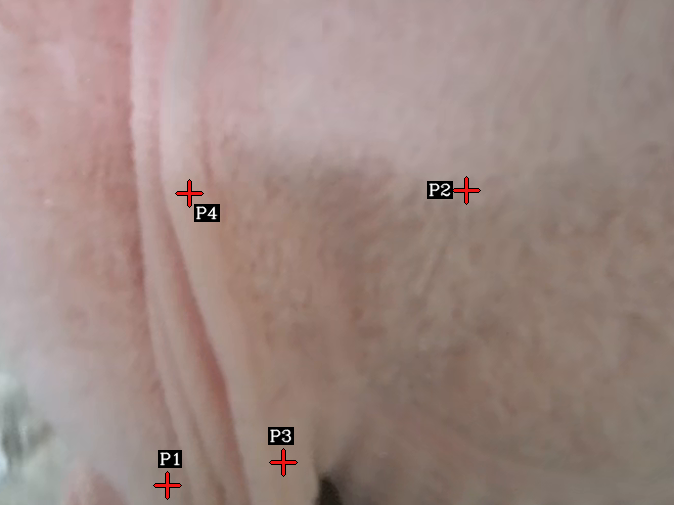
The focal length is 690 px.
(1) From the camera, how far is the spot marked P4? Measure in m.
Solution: 0.095 m
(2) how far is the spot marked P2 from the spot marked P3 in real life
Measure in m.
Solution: 0.043 m
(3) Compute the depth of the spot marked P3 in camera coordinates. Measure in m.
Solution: 0.101 m
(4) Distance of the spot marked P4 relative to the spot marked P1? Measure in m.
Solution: 0.038 m
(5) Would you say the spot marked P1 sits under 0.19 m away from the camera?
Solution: yes
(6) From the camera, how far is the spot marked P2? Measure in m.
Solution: 0.100 m
